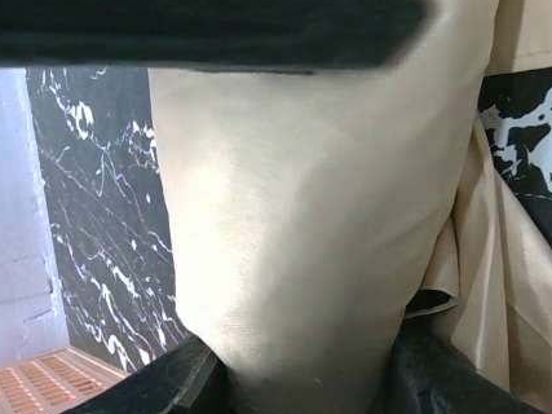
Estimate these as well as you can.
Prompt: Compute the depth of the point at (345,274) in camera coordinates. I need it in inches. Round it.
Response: 4 inches.

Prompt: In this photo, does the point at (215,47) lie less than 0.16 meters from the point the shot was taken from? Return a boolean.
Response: True

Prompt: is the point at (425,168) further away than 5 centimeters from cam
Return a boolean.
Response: True

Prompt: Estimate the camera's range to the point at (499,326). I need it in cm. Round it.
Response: 10 centimeters.

